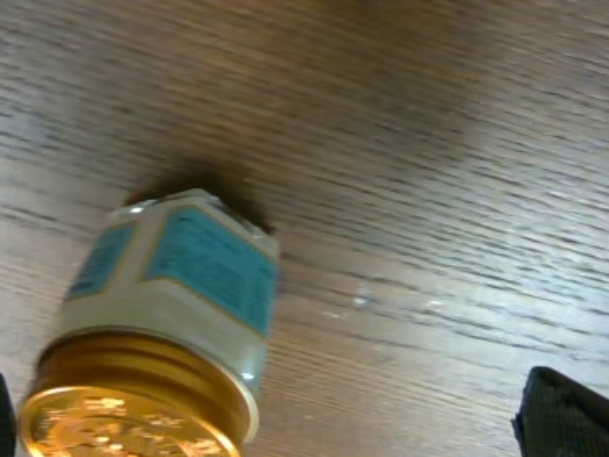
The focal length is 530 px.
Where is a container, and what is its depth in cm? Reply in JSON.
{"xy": [136, 413], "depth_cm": 8.2}
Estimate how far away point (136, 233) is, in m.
0.106
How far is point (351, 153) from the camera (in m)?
0.110
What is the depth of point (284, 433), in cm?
17.2
